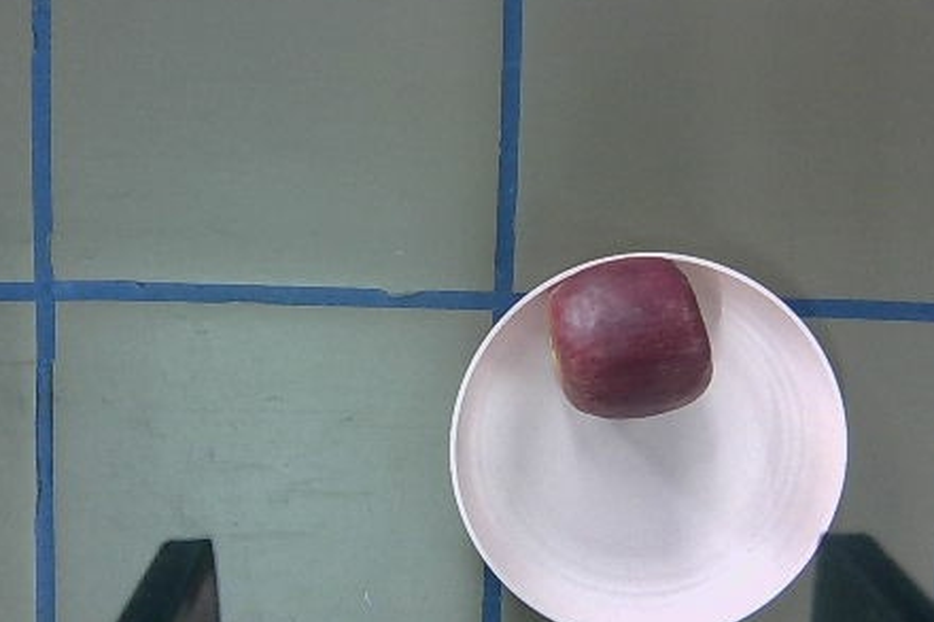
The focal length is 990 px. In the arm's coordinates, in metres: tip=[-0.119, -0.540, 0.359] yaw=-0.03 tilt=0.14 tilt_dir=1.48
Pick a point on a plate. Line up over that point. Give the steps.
Plate: pixel (656, 538)
Where the gripper would land: (475, 354)
Error right in the picture ≈ 0.095 m
Error up in the picture ≈ -0.100 m
Picture right, in the arm's axes = (cos(yaw), sin(yaw)) = (cos(-0.03), sin(-0.03)) = (1.000, -0.030)
Picture up, in the arm's axes = (-sin(yaw), cos(yaw)) = (0.030, 1.000)
Move = error right × picture right + error up × picture up = 0.095 × (1.000, -0.030) + (-0.100) × (0.030, 1.000) = (0.092, -0.103) m
Goal = tip + move = (-0.119, -0.540) + (0.092, -0.103) = (-0.027, -0.643) m
Distance to move = √(0.092² + (-0.103)²) = 0.138 m
Lined up to begin with (within 0.02 m)? 0.138 ≥ 0.02, so no
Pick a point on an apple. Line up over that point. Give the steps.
Apple: pixel (631, 338)
Where the gripper would land: (475, 354)
Error right in the picture ≈ 0.069 m
Error up in the picture ≈ 0.011 m
Picture right, in the arm's axes = (cos(yaw), sin(yaw)) = (cos(-0.03), sin(-0.03)) = (1.000, -0.030)
Picture up, in the arm's axes = (-sin(yaw), cos(yaw)) = (0.030, 1.000)
Move = error right × picture right + error up × picture up = 0.069 × (1.000, -0.030) + 0.011 × (0.030, 1.000) = (0.069, 0.009) m
Goal = tip + move = (-0.119, -0.540) + (0.069, 0.009) = (-0.050, -0.531) m
Distance to move = √(0.069² + 0.009²) = 0.070 m
Lined up to begin with (within 0.02 m)? 0.070 ≥ 0.02, so no
